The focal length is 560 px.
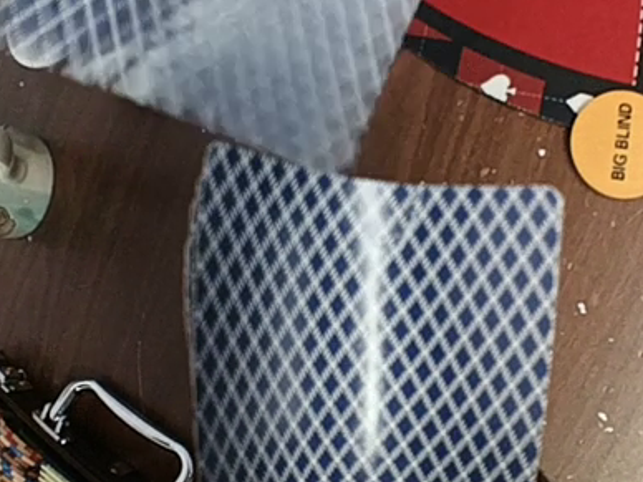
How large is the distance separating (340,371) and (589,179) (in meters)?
0.192

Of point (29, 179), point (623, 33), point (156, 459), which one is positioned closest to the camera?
point (623, 33)

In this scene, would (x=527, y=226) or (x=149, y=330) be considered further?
(x=149, y=330)

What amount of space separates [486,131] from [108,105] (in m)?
0.237

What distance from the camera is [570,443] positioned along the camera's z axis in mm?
221

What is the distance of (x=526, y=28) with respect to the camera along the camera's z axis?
23.9 cm

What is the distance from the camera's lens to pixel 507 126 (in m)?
0.242

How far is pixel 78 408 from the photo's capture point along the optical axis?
33.1 cm

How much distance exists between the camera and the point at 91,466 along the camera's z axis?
0.291 metres

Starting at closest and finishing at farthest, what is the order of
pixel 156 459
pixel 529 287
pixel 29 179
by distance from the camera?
pixel 529 287 → pixel 156 459 → pixel 29 179

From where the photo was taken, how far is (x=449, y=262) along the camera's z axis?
0.076 meters

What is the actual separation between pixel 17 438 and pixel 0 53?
30.2cm

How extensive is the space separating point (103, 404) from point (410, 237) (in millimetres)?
305

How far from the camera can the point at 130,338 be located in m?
0.316

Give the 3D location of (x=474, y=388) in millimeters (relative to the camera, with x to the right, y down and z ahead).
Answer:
(21, 21, 75)

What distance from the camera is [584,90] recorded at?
22.7 centimetres

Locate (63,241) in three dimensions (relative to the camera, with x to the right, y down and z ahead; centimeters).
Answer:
(-17.1, 0.2, 34.5)

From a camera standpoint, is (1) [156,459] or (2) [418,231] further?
(1) [156,459]

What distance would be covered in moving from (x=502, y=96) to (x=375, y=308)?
0.648 ft

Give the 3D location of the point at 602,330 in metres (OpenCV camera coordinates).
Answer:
(0.122, 0.041, 0.220)

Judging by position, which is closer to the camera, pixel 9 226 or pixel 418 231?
pixel 418 231

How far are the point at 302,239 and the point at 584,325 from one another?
0.190 m

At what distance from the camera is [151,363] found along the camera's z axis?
1.014 ft
